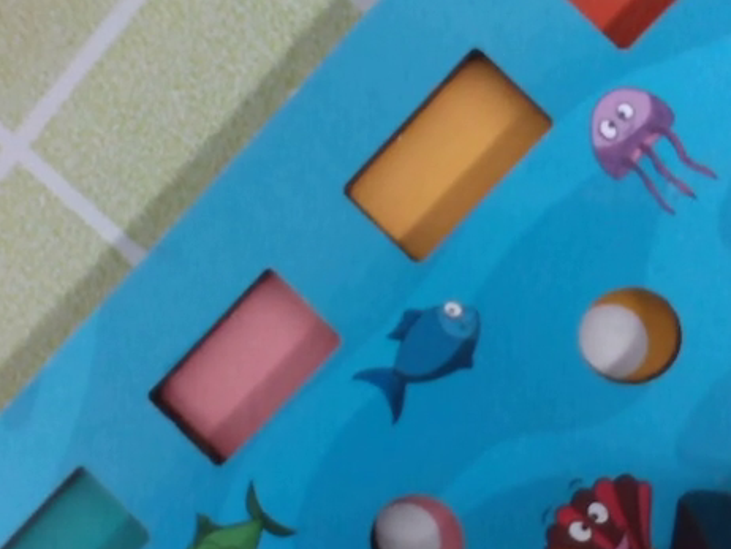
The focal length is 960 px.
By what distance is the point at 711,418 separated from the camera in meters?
0.118

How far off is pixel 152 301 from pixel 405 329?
3.4cm

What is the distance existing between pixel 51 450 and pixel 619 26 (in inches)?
3.63

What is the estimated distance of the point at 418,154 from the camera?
12.6cm

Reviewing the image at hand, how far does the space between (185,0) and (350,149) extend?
3.2cm

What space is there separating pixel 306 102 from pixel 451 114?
0.062 ft

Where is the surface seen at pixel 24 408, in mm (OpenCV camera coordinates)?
(-46, 18, 130)

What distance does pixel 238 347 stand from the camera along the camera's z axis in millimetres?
130

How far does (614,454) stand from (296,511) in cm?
4.2

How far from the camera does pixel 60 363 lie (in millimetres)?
129

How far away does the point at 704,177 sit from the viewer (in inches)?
4.61

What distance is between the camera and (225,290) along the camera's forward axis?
0.412ft

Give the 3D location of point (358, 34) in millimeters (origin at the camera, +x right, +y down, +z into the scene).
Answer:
(-1, -30, 122)

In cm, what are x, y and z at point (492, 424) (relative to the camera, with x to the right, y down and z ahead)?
(1.6, 1.9, 12.2)

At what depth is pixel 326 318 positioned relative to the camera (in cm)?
12.4

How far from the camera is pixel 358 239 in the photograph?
12.3cm

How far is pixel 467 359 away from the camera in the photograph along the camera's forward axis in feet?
0.400

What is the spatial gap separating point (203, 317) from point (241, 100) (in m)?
0.030
